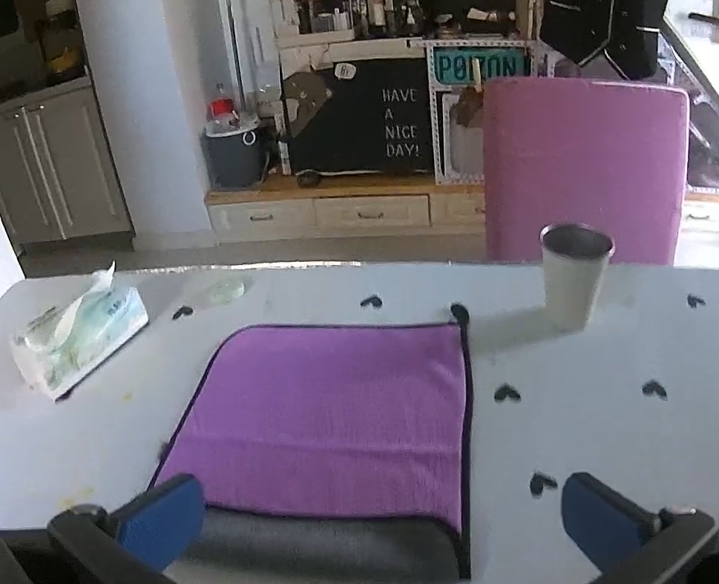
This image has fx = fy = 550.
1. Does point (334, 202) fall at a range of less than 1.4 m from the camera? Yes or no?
no
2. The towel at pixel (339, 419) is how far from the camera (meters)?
about 0.52 m
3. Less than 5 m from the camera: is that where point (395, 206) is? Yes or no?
yes
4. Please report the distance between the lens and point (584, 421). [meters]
about 0.48 m
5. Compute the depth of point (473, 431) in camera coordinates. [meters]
about 0.49 m
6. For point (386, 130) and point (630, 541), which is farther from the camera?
point (386, 130)
